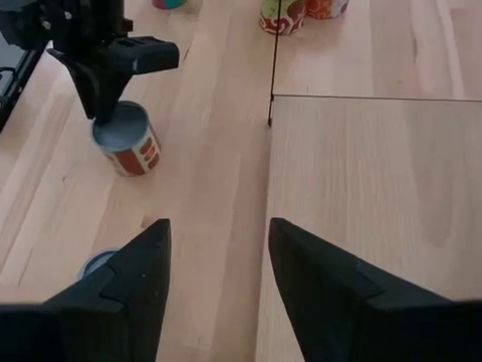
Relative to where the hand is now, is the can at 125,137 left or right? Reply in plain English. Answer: Relative to the end effector, the can at 125,137 falls on the left.
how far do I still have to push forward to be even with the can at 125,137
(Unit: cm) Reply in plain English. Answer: The forward offset of the can at 125,137 from the gripper's fingertips along the tool axis is 22.0 centimetres.
